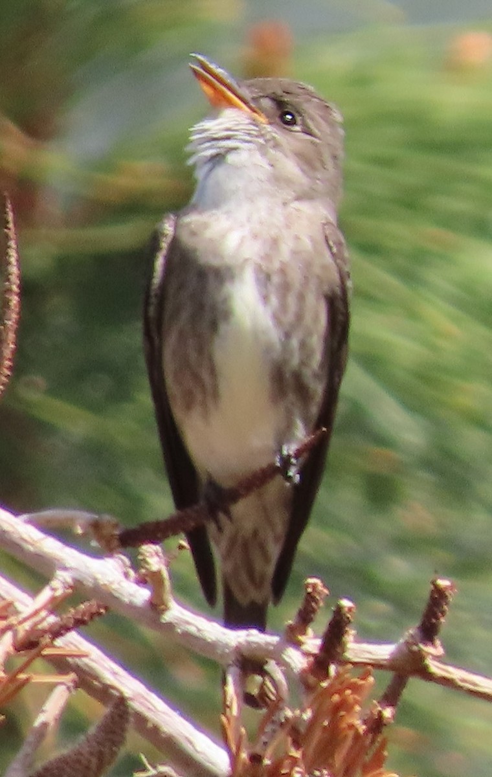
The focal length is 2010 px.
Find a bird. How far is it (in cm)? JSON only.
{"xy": [248, 326], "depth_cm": 57.2}
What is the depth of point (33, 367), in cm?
54.0
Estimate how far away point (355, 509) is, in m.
0.552
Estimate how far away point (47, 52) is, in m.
0.538
